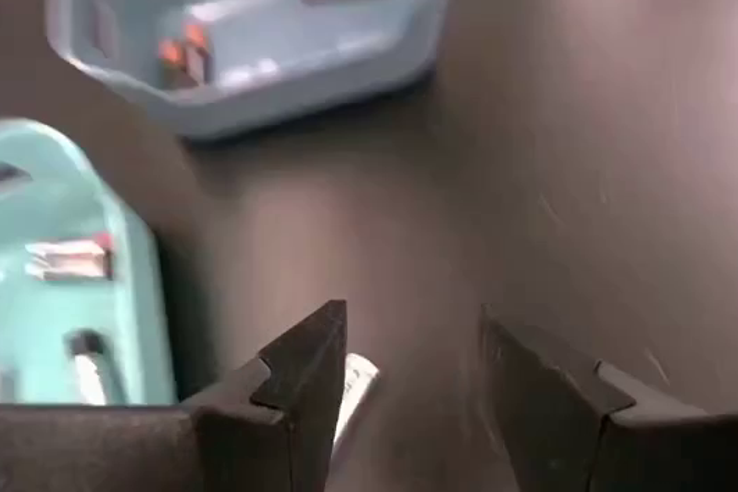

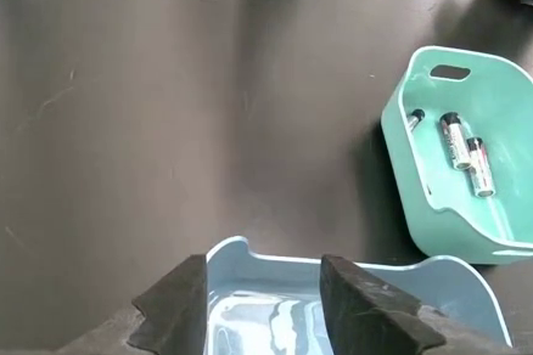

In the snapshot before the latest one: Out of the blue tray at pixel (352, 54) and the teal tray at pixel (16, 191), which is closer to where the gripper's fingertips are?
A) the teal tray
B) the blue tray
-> B
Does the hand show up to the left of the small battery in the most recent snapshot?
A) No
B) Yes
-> B
